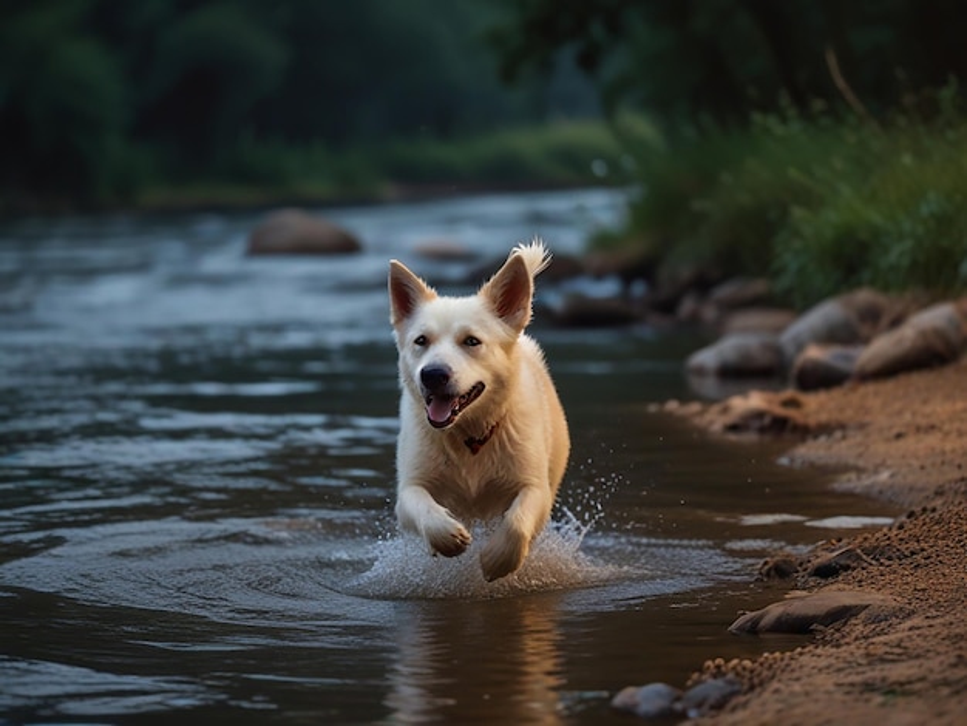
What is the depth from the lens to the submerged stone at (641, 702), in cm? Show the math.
Edge pixels: (611, 705), (680, 694)
True size parallel to the image plane ≈ 22.2 cm
Size in pixels = √((680 - 611)² + (705 - 694)²) = 70 px
Focal length ≈ 1860 px
Depth = focal length · true size / size in pixels = 1860 · 22.2 / 70 = 589.9 cm
